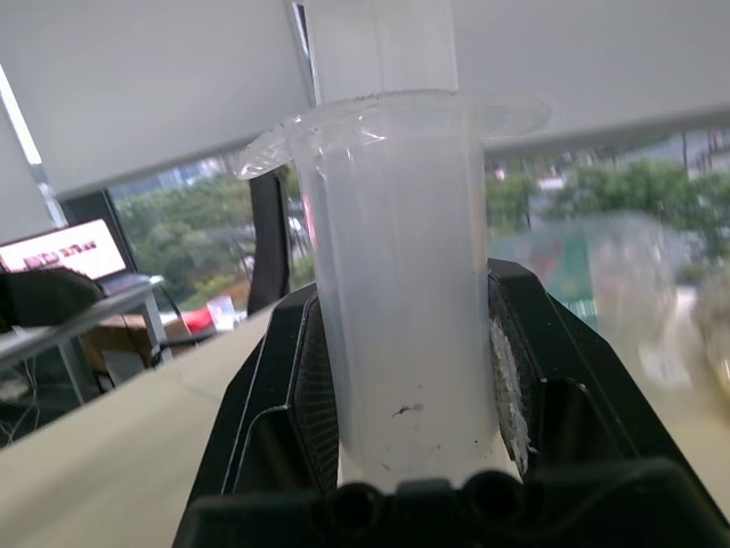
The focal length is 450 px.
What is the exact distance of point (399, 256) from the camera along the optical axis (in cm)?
7.5

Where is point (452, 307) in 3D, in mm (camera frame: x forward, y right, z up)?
(77, 16, -6)

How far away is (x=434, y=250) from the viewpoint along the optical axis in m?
0.075

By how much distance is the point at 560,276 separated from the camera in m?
0.412

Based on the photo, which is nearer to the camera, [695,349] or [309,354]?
[309,354]

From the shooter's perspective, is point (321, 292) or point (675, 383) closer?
point (321, 292)

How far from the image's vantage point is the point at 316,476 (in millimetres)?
65

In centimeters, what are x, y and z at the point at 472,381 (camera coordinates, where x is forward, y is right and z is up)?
(8.2, 2.1, -2.0)

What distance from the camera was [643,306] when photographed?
0.352 metres

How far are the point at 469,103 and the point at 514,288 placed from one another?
32mm

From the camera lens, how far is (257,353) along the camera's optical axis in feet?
0.236

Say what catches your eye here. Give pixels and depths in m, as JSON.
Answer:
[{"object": "barrel", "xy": [402, 285], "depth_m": 0.075}]

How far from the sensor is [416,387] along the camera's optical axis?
0.080m

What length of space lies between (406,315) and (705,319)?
0.325 meters

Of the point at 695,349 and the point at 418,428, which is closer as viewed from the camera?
the point at 418,428

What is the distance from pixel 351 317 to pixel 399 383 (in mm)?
15

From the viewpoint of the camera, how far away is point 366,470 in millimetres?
88

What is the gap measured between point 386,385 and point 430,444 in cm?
1.5
